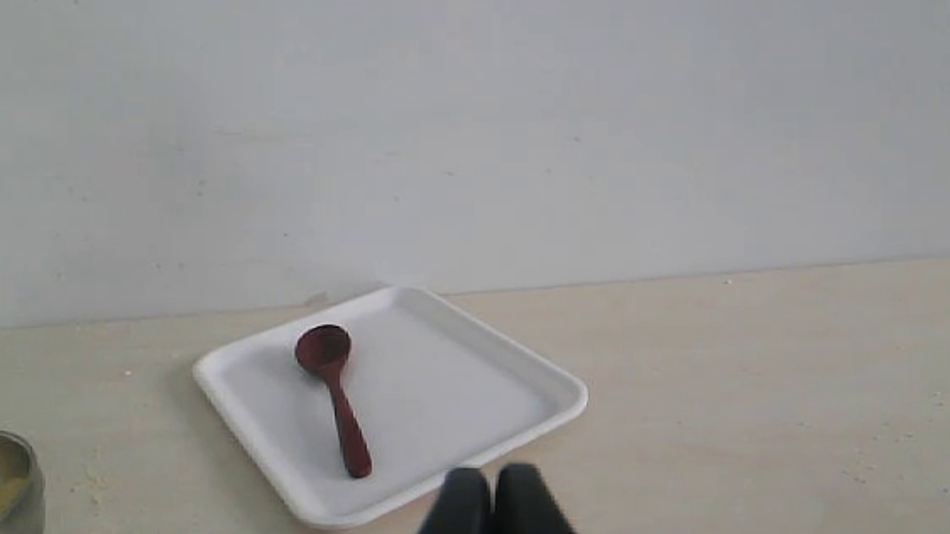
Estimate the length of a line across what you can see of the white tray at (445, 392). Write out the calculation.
Physical size ~ 19.3 cm
Opposite edges: (252, 456), (497, 333)
Size in the image = sqrt((497 - 252)**2 + (456 - 333)**2) = 274 px
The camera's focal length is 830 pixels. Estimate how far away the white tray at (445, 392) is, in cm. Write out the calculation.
Depth = focal length * physical size / size in the image = 830 * 19.3 / 274 = 58.5 cm
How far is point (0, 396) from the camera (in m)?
0.62
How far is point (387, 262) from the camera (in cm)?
69.6
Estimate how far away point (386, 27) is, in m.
0.60
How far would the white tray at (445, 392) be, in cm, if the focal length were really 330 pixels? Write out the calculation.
Depth = focal length * physical size / size in the image = 330 * 19.3 / 274 = 23.2 cm
